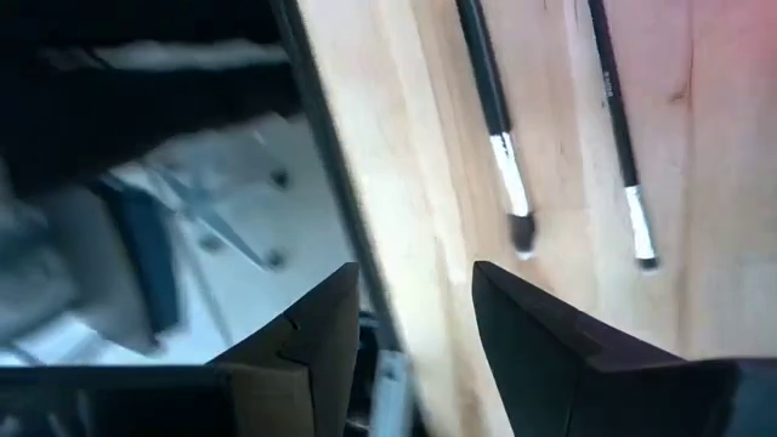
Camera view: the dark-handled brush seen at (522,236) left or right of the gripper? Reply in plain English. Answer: For alignment with the dark-handled brush seen at (522,236), the direction of travel is right.
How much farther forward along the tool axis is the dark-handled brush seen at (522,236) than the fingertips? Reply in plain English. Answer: The approach depth from the fingertips to the dark-handled brush seen at (522,236) is about 0.113 metres.
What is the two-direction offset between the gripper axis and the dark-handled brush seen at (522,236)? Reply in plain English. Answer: The sideways and vertical offset from the gripper's axis to the dark-handled brush seen at (522,236) is 0.067 metres right and 0.034 metres down.
